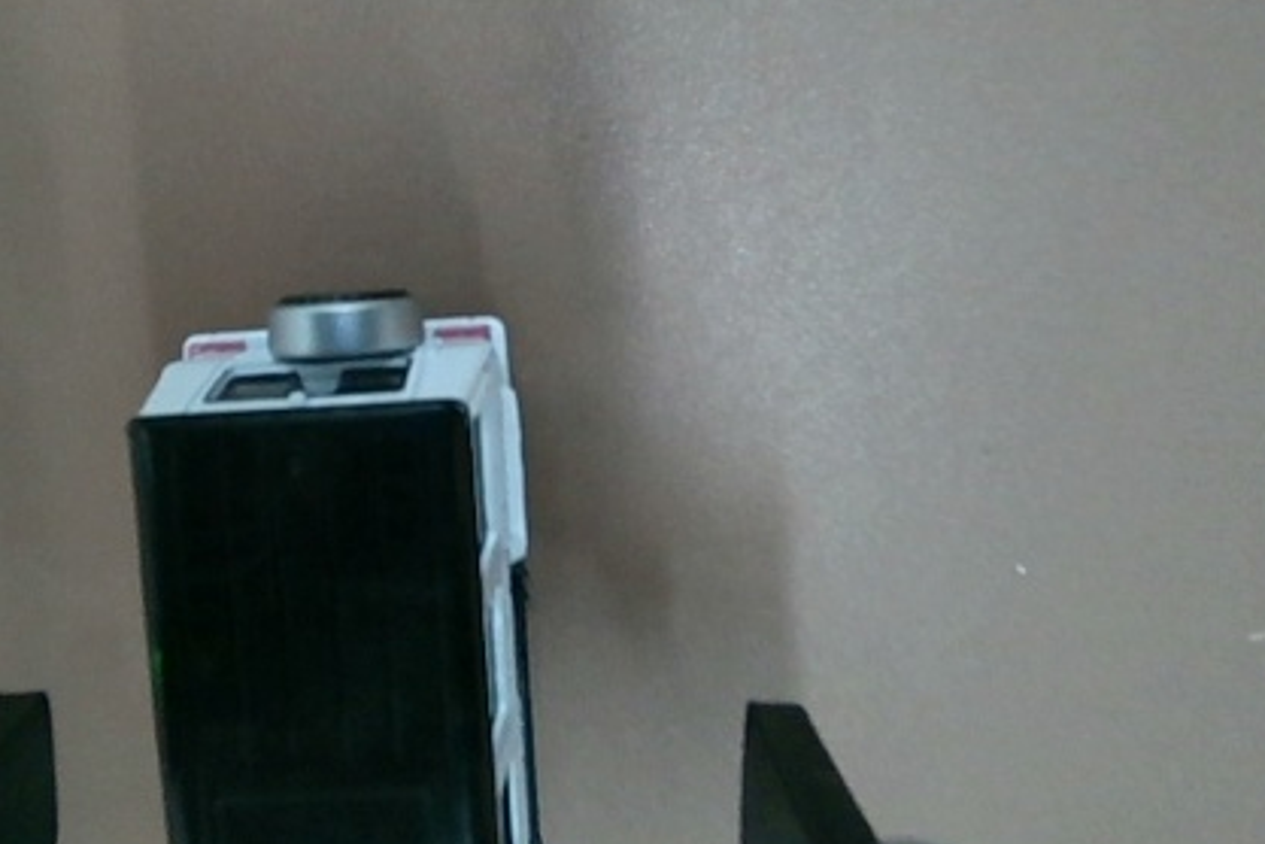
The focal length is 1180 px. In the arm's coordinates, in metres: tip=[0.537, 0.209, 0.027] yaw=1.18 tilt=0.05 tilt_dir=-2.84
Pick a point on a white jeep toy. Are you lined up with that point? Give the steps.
White jeep toy: at (335, 669)
Going straight down, the gripper lands at: (409, 732)
Gap right in the picture ≈ -0.006 m
Gap up in the picture ≈ 0.018 m
Picture right, in the arm's axes = (cos(yaw), sin(yaw)) = (cos(1.18), sin(1.18)) = (0.381, 0.925)
Picture up, in the arm's axes = (-sin(yaw), cos(yaw)) = (-0.925, 0.381)
Move = gap right × picture right + gap up × picture up = -0.006 × (0.381, 0.925) + 0.018 × (-0.925, 0.381) = (-0.019, 0.001) m
Goal = tip + move = (0.537, 0.209) + (-0.019, 0.001) = (0.518, 0.210) m
Distance to move = √((-0.019)² + 0.001²) = 0.019 m
Lined up (within 0.02 m)? 0.019 < 0.02, so yes
